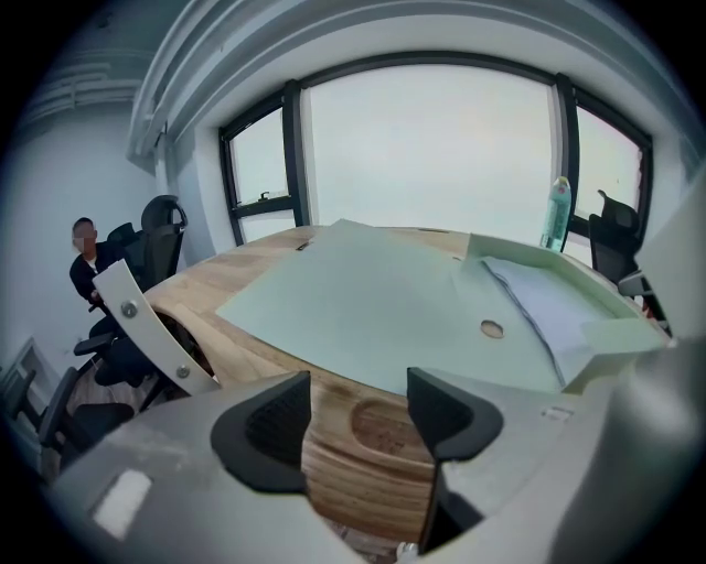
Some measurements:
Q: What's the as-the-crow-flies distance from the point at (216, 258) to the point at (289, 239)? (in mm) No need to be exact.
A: 257
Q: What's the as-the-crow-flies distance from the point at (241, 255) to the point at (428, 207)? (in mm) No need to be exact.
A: 950
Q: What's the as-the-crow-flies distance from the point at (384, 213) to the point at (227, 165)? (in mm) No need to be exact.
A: 1552
